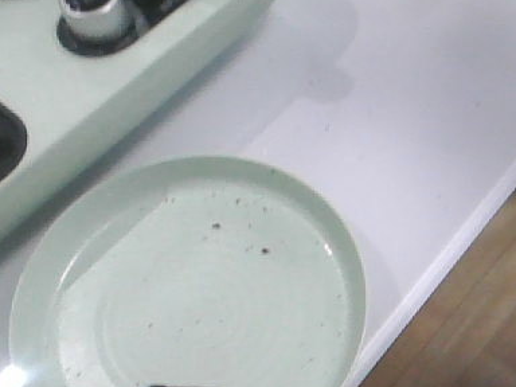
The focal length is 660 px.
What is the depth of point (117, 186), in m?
0.372
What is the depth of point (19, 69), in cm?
35.4
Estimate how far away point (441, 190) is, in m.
0.384
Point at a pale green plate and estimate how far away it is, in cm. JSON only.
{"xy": [207, 272], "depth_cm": 36.6}
